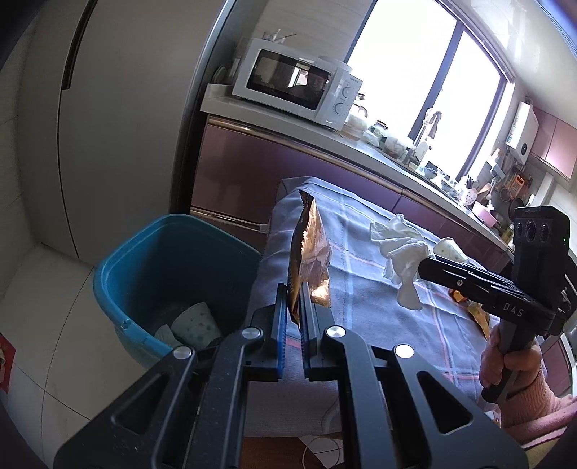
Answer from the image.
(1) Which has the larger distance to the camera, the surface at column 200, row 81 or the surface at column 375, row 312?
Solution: It would be the surface at column 200, row 81.
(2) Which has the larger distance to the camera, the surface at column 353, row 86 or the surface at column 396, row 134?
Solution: It would be the surface at column 396, row 134.
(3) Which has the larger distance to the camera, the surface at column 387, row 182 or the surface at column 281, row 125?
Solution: It would be the surface at column 387, row 182.
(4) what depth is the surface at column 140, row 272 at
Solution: The camera is 26.8 cm from the surface at column 140, row 272.
